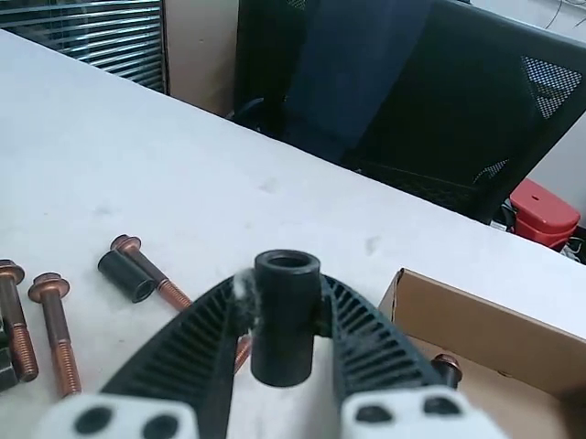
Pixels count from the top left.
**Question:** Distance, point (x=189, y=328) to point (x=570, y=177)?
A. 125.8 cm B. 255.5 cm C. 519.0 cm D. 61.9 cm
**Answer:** B

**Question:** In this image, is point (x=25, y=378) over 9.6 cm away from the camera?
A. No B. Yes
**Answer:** B

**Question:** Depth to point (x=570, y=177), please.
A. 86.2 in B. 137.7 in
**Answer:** A

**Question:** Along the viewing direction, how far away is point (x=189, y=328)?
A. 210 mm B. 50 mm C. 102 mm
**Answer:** C

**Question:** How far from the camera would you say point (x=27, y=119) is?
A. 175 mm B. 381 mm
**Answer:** B

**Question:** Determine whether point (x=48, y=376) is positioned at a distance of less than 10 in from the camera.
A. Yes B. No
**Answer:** A

